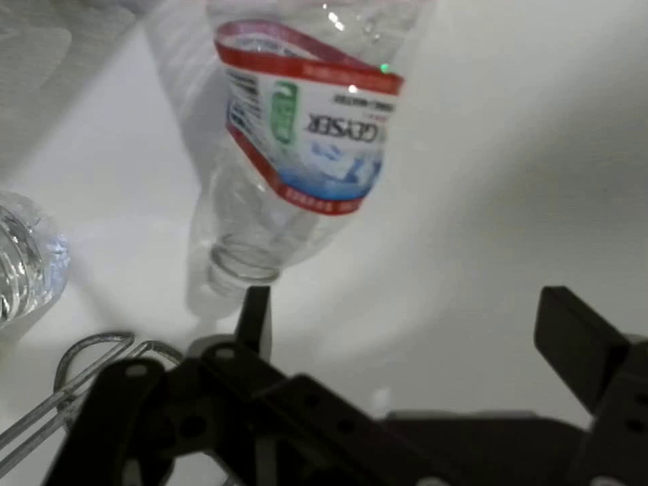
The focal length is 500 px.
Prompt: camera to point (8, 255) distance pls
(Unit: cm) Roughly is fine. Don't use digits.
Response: Twenty-three centimetres

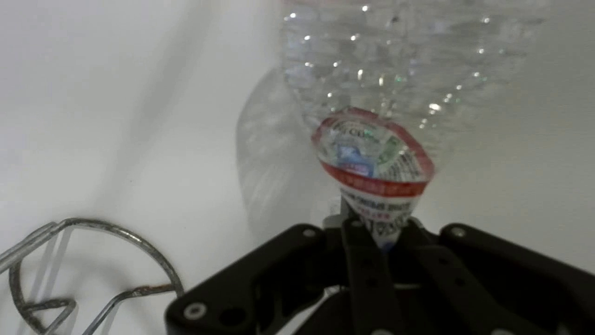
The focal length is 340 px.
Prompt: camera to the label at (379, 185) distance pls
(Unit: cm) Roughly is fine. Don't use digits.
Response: Thirteen centimetres

